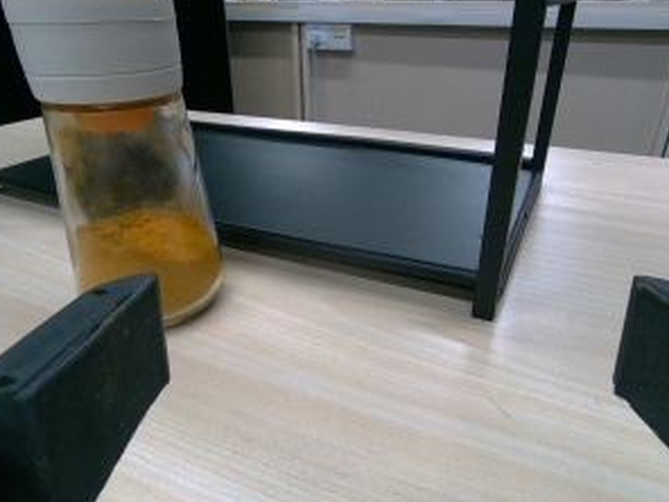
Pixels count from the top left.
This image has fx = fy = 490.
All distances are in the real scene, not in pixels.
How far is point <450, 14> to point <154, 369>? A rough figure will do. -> Roughly 1456 millimeters in a straight line.
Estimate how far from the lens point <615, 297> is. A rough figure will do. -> Around 315 millimeters.
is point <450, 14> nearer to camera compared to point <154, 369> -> No.
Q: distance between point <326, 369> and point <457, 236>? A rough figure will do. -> It comes to 164 millimeters.
